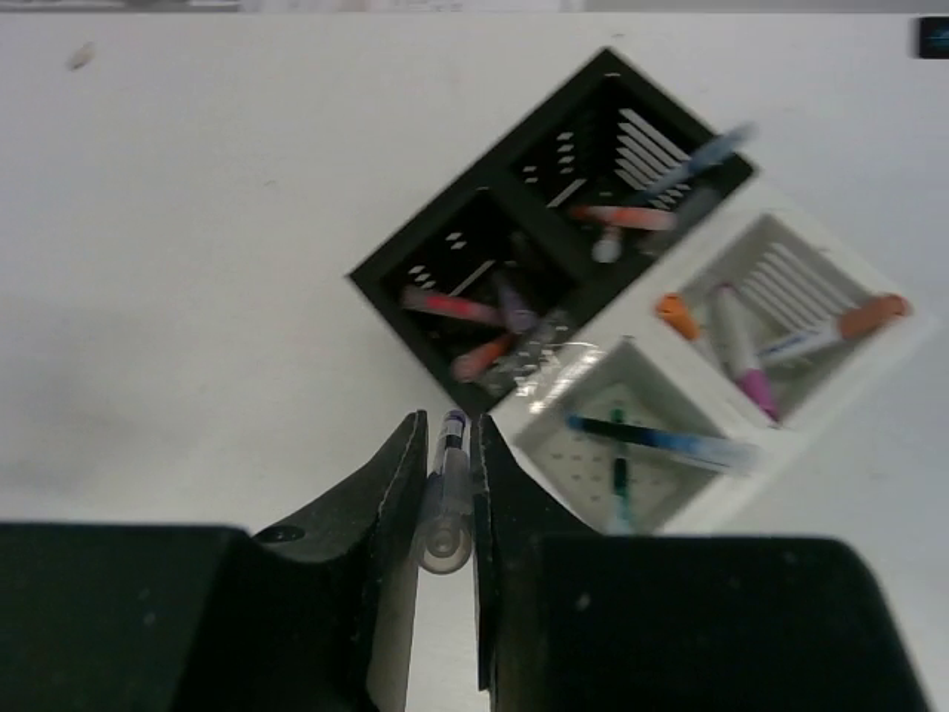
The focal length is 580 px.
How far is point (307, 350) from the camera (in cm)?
44.8
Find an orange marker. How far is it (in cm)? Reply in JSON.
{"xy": [469, 364], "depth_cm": 28.3}
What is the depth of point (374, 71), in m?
0.491
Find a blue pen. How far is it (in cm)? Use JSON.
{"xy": [722, 144], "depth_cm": 26.1}
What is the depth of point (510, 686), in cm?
5.8
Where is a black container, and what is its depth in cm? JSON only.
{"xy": [608, 134], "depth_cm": 34.8}
